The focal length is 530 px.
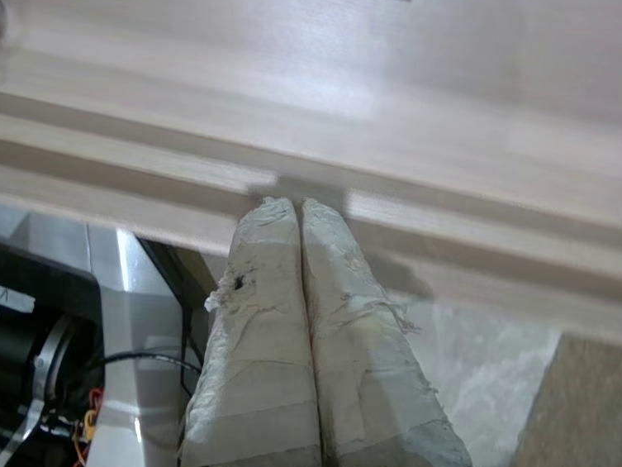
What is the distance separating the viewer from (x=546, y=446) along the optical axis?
29.45 inches

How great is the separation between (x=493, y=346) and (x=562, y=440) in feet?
0.457

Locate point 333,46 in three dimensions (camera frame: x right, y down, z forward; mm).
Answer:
(13, -122, 359)

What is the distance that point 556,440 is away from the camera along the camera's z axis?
2.409 ft

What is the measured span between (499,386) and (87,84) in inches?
26.35

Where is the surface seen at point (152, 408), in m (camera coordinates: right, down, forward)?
(-0.175, 0.192, 0.571)

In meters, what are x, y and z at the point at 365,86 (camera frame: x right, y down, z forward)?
(0.034, -0.095, 0.358)

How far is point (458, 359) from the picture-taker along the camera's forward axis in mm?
775

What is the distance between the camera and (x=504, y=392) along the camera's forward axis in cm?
78.6

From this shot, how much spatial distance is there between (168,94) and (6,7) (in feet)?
0.541

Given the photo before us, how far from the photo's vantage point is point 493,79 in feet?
1.180

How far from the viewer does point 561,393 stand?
0.755m

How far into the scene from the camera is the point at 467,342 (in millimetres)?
771

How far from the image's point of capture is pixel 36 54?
0.392 metres

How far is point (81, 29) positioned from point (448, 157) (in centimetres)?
27.6

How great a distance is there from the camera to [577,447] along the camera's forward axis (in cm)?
69.2
